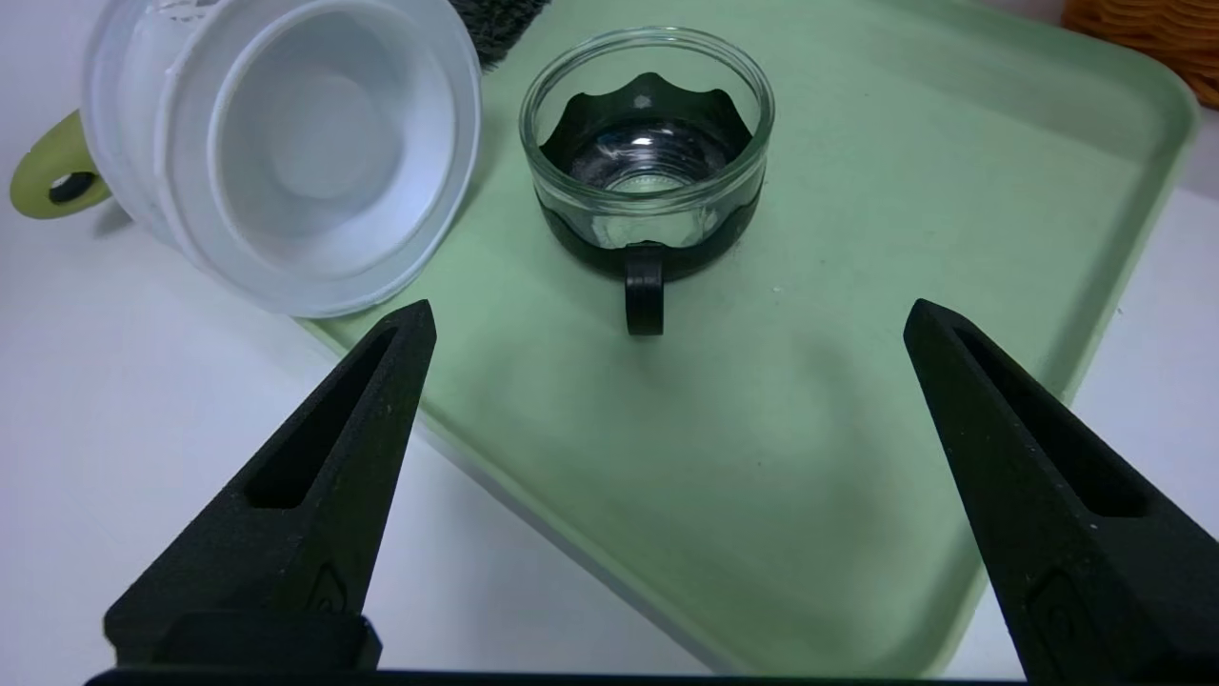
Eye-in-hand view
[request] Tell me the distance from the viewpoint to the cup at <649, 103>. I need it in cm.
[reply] The cup at <649, 103> sits about 21.9 cm away.
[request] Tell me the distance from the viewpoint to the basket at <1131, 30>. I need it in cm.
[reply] The basket at <1131, 30> sits about 22.7 cm away.
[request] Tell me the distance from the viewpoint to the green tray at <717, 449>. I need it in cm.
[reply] The green tray at <717, 449> sits about 18.6 cm away.
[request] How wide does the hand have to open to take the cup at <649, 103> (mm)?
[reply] Best guess: 81 mm.
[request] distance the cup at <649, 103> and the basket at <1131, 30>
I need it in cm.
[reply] Around 18.2 cm, point to point.
